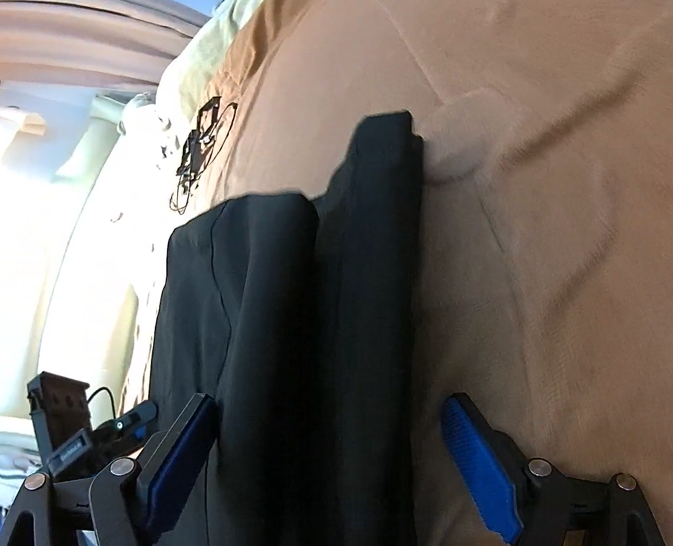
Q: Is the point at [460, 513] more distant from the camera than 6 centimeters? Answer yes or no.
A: Yes.
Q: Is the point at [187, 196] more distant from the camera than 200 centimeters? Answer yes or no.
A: No.
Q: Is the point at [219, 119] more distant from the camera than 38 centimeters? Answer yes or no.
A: Yes.
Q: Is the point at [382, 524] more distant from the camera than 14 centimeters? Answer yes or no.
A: No.
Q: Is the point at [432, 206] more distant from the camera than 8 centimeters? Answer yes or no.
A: Yes.
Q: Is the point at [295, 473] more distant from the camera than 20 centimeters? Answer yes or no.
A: No.
